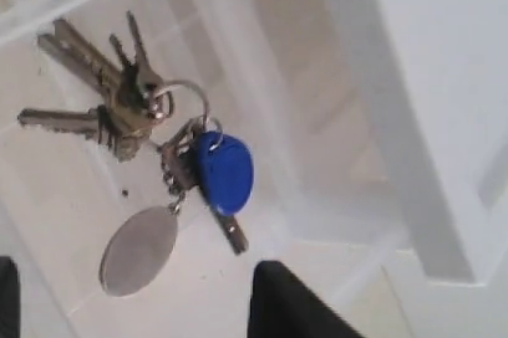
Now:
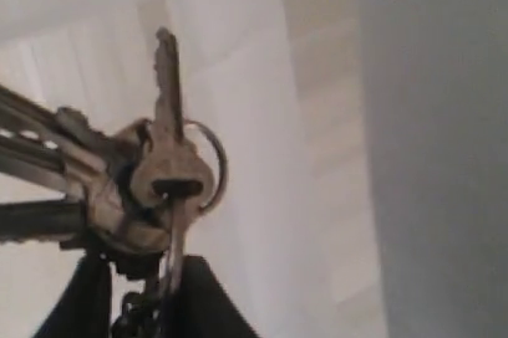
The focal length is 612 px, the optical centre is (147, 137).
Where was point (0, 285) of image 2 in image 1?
[73, 244]
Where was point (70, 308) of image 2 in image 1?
on the gripper
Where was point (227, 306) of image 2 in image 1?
on the gripper
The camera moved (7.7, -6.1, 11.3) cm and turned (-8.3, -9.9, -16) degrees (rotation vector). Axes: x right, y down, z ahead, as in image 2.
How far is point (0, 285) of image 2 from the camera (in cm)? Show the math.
In image 1: (73, 244)
Lens distortion: small
Corrected for the turn = (73, 244) rotated by (8.3, 9.9, 16) degrees = (164, 145)
Shift in x = 164 - 0 = 164 px
Pixels from centre = 164 - 147 = 17 px
Depth = (focal length · move right - pixels from centre · move ahead) / shift = (612 · 7.7 - 17 · 11.3) / 164 = (4712.4 - 192.1) / 164 = 4520.3 / 164 = 27.6 cm
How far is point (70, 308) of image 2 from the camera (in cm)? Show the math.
In image 1: it moves with the camera, so can't triangulate
Depth by eye ≈ 9.4 cm
